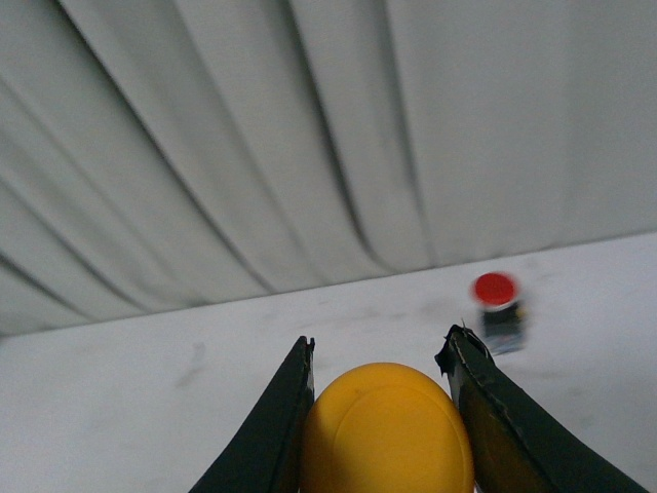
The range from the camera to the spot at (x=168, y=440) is 18.7in.
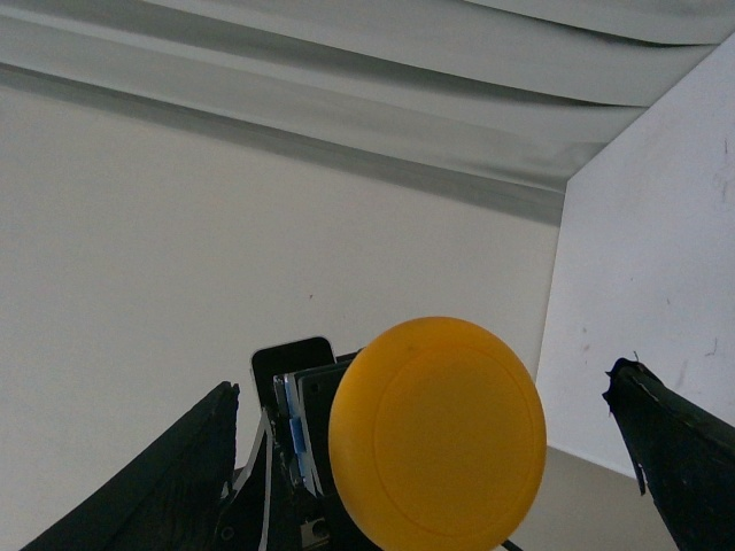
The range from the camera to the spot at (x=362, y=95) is 25.6in.
